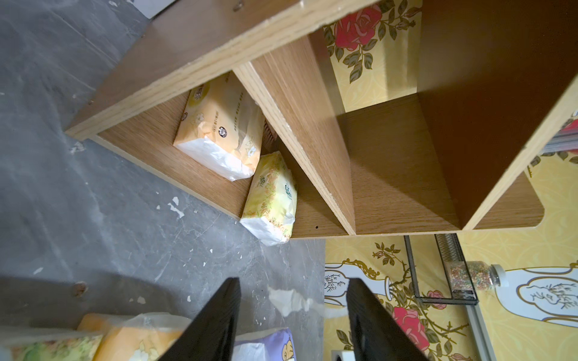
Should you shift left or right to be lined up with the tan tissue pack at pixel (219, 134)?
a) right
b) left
b
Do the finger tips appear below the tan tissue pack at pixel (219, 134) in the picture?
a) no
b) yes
b
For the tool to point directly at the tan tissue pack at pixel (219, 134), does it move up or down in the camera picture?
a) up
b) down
a
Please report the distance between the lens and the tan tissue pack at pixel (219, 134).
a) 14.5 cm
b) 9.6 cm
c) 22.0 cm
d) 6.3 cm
c
